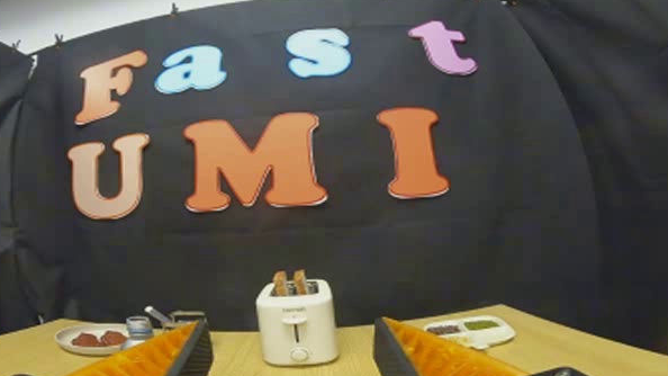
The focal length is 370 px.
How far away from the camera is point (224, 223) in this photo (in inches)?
34.97

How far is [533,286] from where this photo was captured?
89.5cm

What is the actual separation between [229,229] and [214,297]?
20.7 cm

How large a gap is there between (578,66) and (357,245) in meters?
0.976

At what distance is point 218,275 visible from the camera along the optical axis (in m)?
0.866

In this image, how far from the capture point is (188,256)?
873mm

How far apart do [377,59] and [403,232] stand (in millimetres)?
546

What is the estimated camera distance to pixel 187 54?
0.963 meters

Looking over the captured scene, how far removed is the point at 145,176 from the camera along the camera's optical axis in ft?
2.966

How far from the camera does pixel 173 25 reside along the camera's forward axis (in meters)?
0.992

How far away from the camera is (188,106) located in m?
0.939

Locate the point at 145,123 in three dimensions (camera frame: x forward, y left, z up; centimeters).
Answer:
(93.0, 52.6, 21.6)

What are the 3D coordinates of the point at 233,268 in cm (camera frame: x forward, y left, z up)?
(86.9, 24.6, -23.0)

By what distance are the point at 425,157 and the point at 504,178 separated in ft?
0.783

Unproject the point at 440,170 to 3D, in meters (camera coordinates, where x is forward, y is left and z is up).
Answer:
(0.929, -0.277, 0.052)

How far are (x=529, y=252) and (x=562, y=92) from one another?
60.3cm

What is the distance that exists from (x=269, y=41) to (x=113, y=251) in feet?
2.696

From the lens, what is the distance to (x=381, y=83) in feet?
3.166
